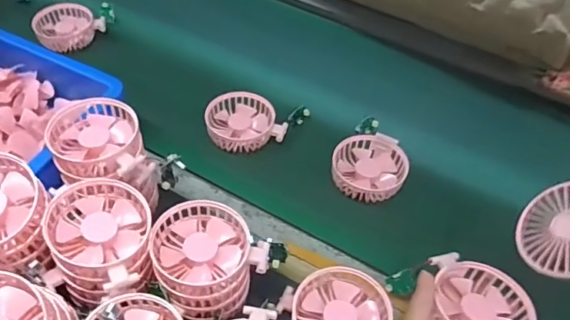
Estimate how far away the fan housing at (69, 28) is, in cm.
77.7
